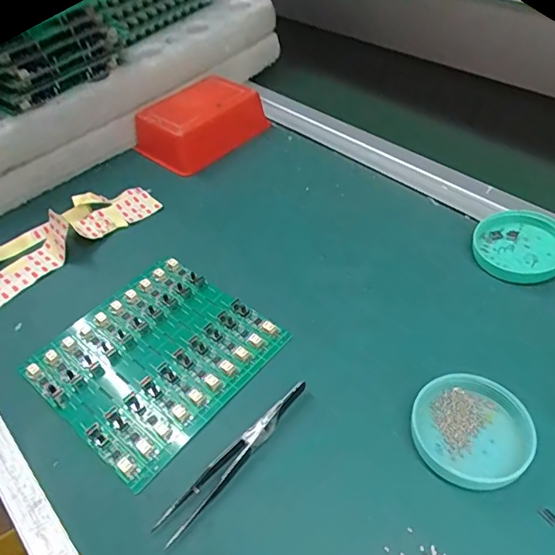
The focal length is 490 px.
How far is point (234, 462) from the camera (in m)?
0.277
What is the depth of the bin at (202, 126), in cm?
53.0
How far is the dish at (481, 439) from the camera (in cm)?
28.0
